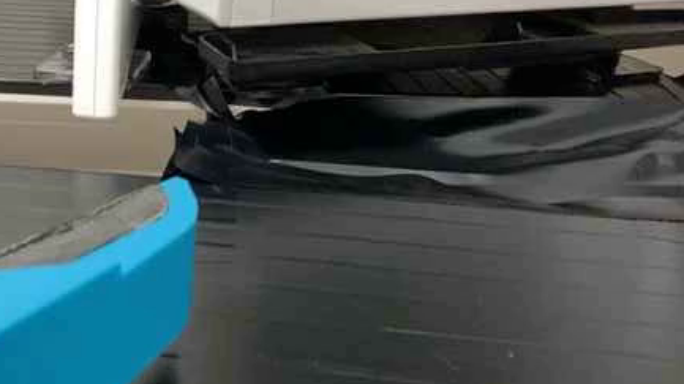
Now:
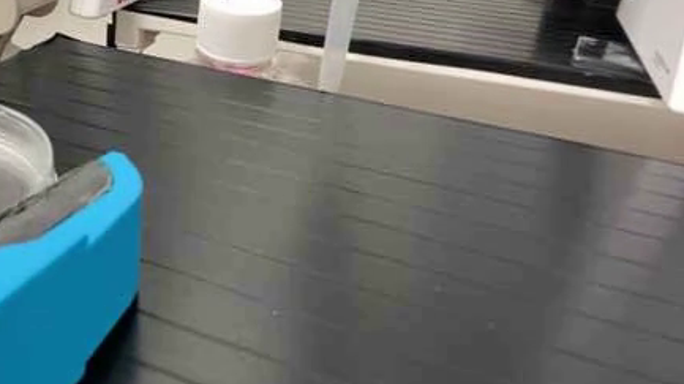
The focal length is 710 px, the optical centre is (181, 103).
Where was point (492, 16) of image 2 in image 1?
[14, 29]
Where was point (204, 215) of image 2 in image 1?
out of view
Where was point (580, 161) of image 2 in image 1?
out of view
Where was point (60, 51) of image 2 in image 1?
out of view
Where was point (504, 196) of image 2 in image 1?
out of view
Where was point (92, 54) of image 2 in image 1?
out of view
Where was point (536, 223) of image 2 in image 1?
out of view
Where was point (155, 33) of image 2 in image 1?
out of view
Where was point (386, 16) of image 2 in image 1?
out of view
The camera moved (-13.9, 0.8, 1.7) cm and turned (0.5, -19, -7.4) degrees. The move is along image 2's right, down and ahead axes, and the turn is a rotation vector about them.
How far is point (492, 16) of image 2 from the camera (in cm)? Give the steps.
In image 1: (14, 29)
Lens distortion: small
With the camera's turn undone = (14, 29) rotated by (-0.5, 19, 7.4) degrees = (262, 31)
Parallax in x = 262 - 492 = -230 px
Pixels from centre = 262 - 181 = 81 px
Depth = (focal length × move right - pixels from centre × move ahead) / parallax = (710 × (-13.9) - 81 × 1.7) / (-230) = (-9869 - 137.7) / (-230) = -10006.7 / (-230) = 43.5 cm
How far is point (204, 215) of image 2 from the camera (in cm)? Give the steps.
In image 1: out of view, so can't triangulate
Depth by eye ≈ 21.8 cm
